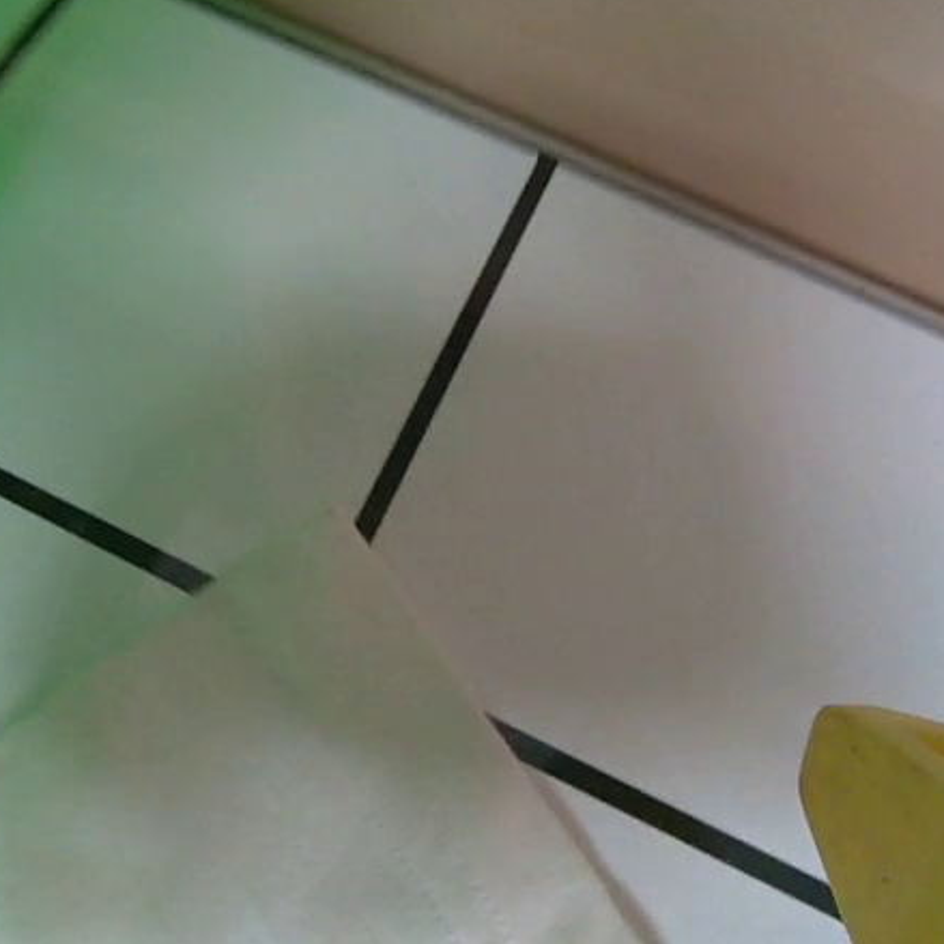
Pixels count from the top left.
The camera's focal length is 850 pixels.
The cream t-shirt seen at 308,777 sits 12.3 cm from the camera.
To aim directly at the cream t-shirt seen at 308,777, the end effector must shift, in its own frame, down.
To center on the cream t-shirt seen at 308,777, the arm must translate left.
